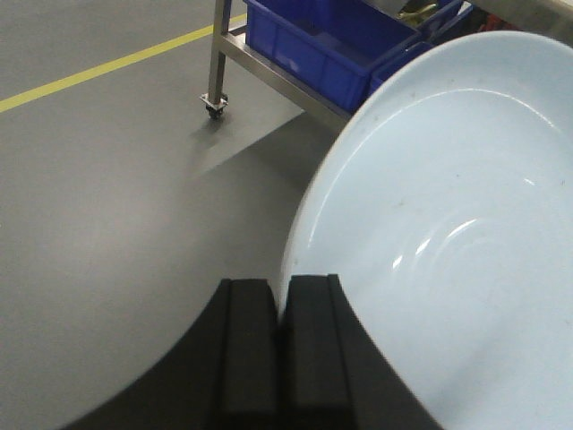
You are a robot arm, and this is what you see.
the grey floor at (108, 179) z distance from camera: 142.4 centimetres.
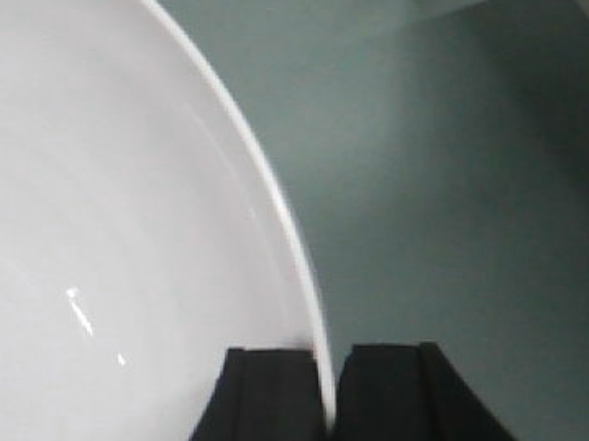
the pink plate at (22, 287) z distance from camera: 18.3 centimetres.
